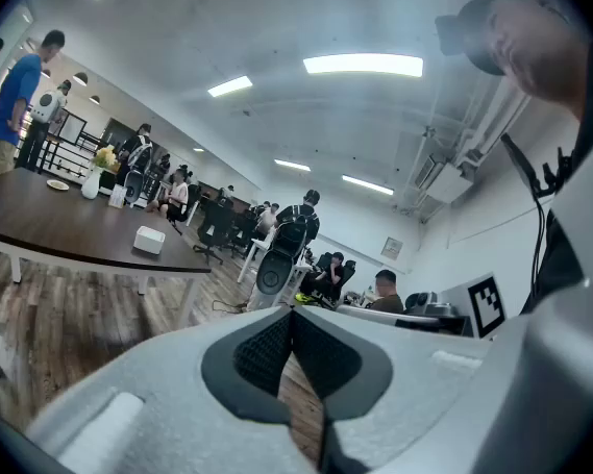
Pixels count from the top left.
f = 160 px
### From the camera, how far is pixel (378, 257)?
around 420.3 centimeters

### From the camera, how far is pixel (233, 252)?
around 377.8 centimeters

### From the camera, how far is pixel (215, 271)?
around 239.5 centimeters

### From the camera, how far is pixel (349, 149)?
around 325.0 centimeters

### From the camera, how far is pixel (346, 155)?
around 352.7 centimeters

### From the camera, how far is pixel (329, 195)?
around 475.9 centimeters

